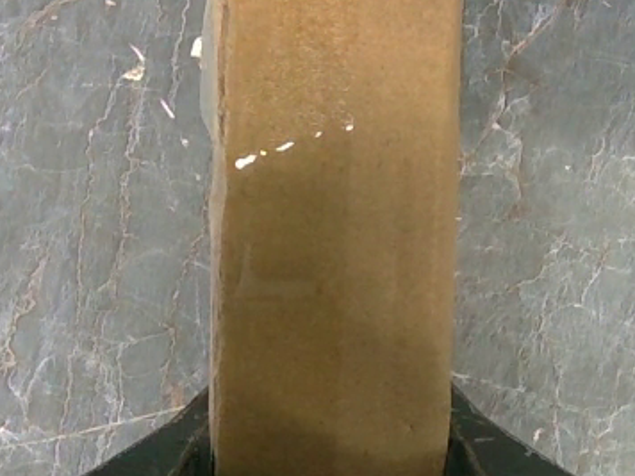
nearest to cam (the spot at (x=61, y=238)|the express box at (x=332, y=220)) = The express box at (x=332, y=220)
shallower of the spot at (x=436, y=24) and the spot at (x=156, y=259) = The spot at (x=436, y=24)
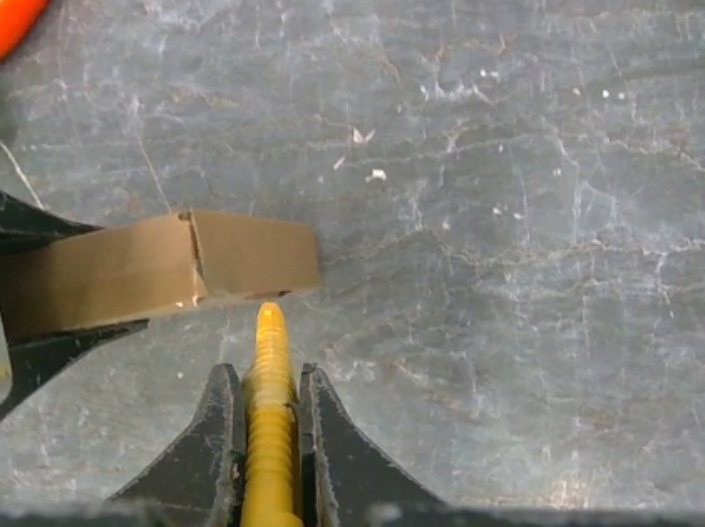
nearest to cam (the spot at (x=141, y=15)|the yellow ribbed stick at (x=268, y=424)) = The yellow ribbed stick at (x=268, y=424)
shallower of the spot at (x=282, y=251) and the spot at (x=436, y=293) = The spot at (x=282, y=251)
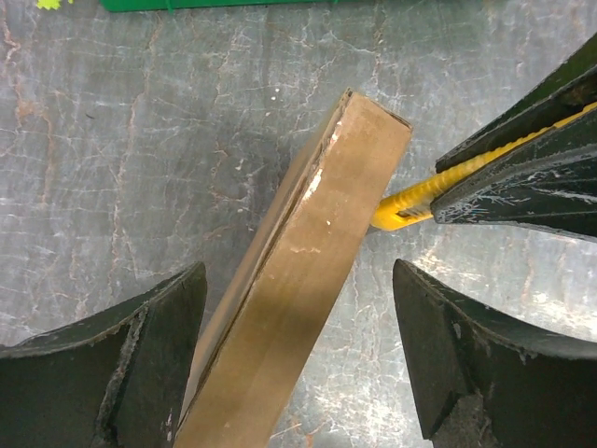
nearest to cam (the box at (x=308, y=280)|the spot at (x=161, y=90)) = The box at (x=308, y=280)
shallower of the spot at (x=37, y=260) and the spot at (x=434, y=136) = The spot at (x=37, y=260)
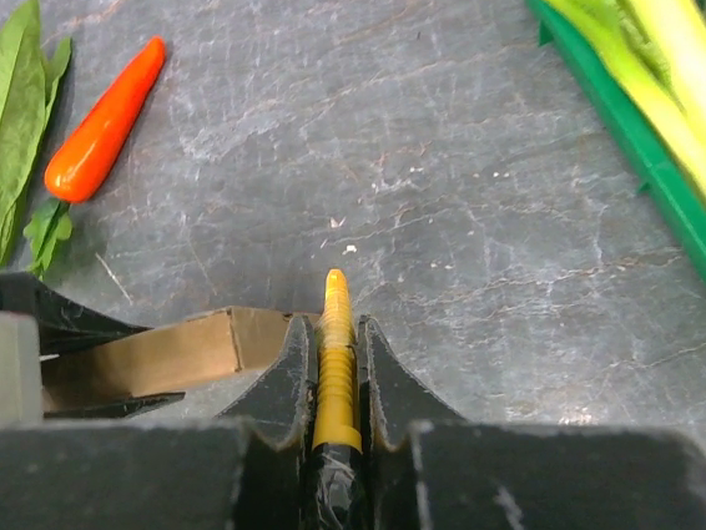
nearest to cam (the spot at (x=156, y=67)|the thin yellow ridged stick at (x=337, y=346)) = The thin yellow ridged stick at (x=337, y=346)
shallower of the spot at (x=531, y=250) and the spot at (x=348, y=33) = The spot at (x=531, y=250)
